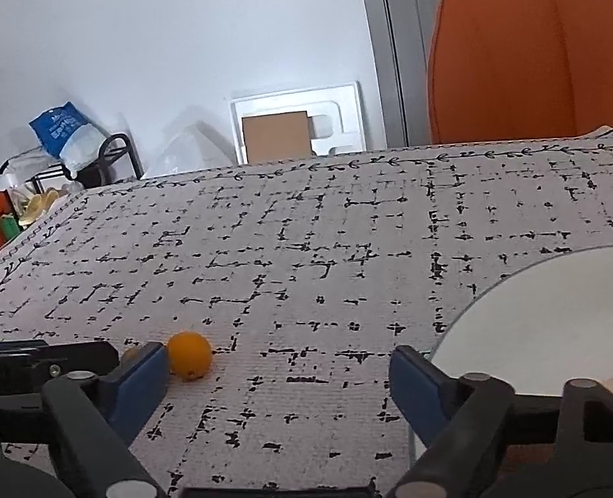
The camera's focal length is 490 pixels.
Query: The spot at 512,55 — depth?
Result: 0.611 m
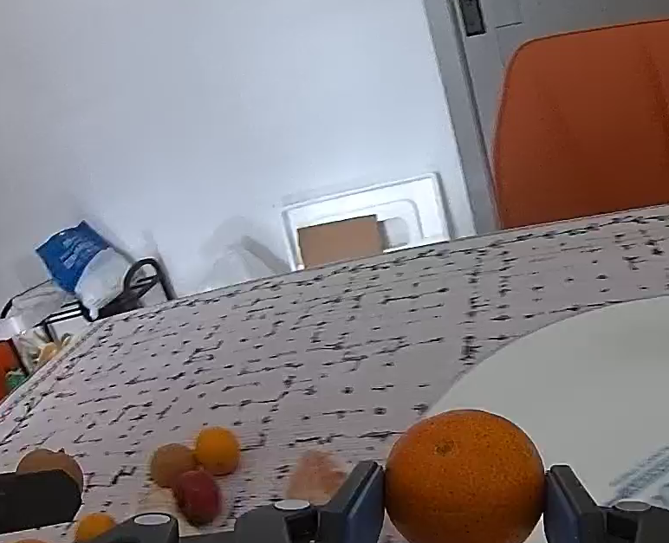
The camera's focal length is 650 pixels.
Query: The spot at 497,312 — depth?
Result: 0.398 m
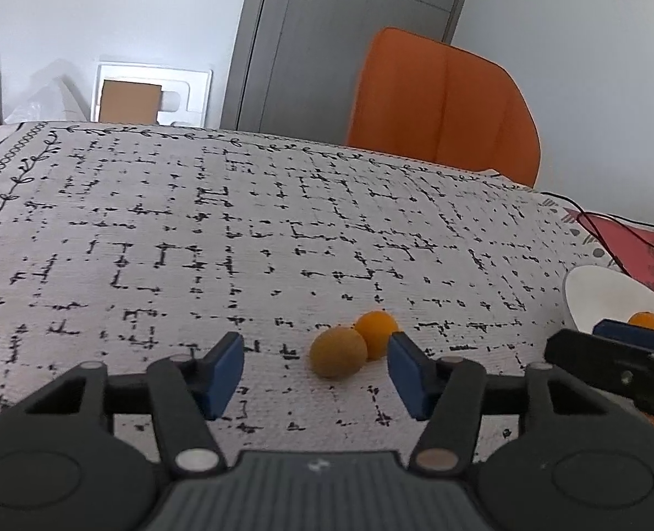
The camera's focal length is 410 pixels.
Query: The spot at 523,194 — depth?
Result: 0.506 m
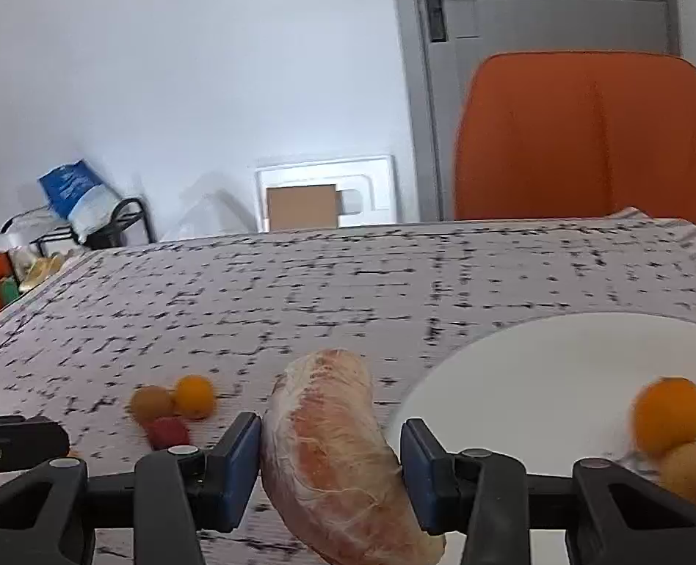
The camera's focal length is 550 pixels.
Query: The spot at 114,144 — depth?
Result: 1.886 m
